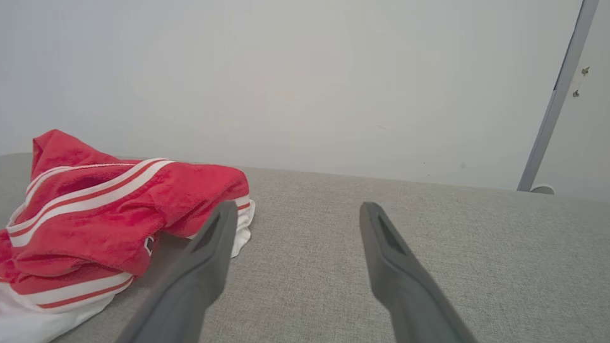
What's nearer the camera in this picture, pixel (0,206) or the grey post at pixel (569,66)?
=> Pixel (0,206) is closer to the camera.
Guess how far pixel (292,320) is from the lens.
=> I'd say 22.7 centimeters.
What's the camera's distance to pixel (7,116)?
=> It's roughly 63.4 centimeters from the lens.
